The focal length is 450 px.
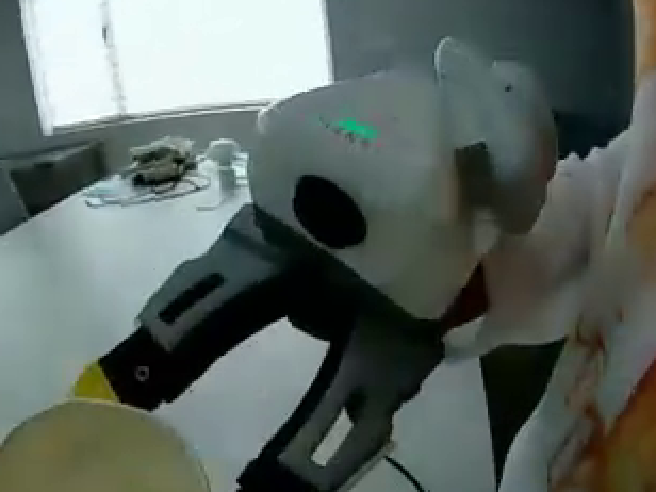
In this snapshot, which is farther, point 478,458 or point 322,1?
point 322,1

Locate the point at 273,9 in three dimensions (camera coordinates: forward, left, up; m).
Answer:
(2.021, 0.192, 1.181)

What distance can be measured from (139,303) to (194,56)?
185.6 cm

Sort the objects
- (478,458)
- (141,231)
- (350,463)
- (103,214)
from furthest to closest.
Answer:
(103,214), (141,231), (478,458), (350,463)

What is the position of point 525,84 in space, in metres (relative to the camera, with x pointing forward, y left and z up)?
(0.112, -0.057, 0.045)

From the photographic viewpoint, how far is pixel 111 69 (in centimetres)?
217.4

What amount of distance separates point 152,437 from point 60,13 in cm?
279.4

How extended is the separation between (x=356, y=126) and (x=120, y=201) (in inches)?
50.79

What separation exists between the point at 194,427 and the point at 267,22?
208.6 cm

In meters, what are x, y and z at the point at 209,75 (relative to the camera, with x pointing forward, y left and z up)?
(2.176, 0.560, 0.901)

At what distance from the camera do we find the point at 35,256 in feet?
2.88

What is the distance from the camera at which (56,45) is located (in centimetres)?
212.1

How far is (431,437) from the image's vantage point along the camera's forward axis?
1.411ft

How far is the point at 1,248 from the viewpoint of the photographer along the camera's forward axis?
94.0cm

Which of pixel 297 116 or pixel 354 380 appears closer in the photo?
pixel 297 116

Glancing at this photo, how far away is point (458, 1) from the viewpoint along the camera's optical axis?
179.7 centimetres

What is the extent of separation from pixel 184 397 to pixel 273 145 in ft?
1.41

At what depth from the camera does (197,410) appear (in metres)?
0.46

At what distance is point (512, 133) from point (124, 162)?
2551 millimetres

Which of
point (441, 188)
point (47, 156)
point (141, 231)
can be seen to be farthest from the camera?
point (47, 156)

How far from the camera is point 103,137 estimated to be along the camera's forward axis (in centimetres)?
228.5

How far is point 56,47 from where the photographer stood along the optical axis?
6.956 feet

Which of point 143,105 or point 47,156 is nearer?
point 47,156
